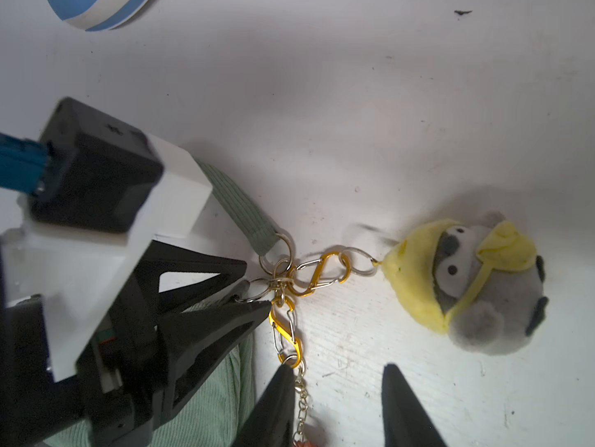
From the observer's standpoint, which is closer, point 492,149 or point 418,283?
point 418,283

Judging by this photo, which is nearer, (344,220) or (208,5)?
(344,220)

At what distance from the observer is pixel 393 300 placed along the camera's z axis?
0.611 ft

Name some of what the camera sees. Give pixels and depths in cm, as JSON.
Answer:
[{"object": "yellow-hooded plush", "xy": [473, 284], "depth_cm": 12.0}]

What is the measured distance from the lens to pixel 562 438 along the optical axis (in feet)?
0.477

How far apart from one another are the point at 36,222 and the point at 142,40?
25.9 cm

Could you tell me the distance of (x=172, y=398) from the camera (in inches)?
5.21

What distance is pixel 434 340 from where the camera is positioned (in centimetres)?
17.5

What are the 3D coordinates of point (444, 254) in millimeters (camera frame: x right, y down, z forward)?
(74, 14, 129)

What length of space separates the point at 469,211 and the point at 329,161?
10.1 cm

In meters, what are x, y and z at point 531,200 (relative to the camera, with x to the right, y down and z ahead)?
(0.143, -0.013, 0.150)

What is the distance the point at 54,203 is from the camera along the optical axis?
3.51 inches

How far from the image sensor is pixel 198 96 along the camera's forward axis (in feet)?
0.839

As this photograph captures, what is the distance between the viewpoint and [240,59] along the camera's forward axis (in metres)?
0.236

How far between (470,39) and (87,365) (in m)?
0.255

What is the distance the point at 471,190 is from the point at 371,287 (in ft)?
0.296

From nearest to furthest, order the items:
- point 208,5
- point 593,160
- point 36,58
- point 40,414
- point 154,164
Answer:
point 154,164, point 40,414, point 593,160, point 208,5, point 36,58

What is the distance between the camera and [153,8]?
0.907 feet
